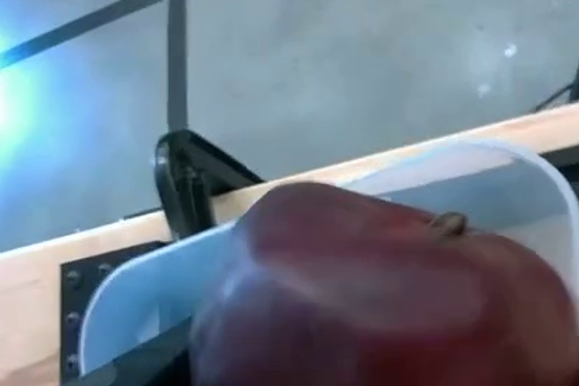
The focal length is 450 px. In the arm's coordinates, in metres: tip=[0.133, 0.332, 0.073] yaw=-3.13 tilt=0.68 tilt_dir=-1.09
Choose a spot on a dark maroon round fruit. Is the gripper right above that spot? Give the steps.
Dark maroon round fruit: pixel (383, 337)
Where the gripper would land: (358, 324)
Gap right in the image ≈ 0.016 m
Gap up in the image ≈ -0.005 m
Image right, in the arm's axes = (cos(yaw), sin(yaw)) = (cos(-3.13), sin(-3.13)) = (-1.000, -0.012)
Image up, in the arm's axes = (-sin(yaw), cos(yaw)) = (0.012, -1.000)
Move = gap right · image right + gap up · image up = 0.016 · (-1.000, -0.012) + (-0.005) · (0.012, -1.000) = (-0.016, 0.005) m
New position = tip + move = (0.133, 0.332) + (-0.016, 0.005) = (0.117, 0.337) m
Length of the move = √((-0.016)² + 0.005²) = 0.017 m
Lined up (within 0.02 m)? 0.017 < 0.02, so yes
